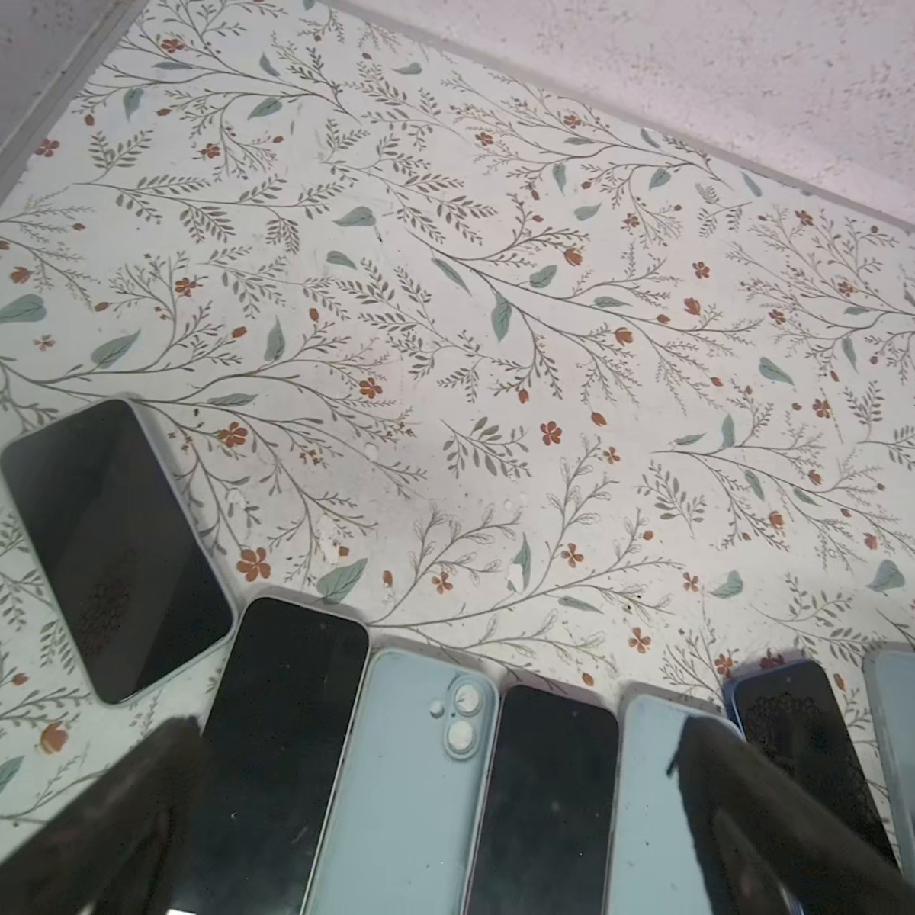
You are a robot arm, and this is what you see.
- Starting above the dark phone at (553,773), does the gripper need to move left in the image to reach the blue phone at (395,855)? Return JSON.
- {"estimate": "yes"}
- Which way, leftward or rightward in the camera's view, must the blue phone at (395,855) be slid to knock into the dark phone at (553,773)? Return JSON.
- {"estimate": "rightward"}
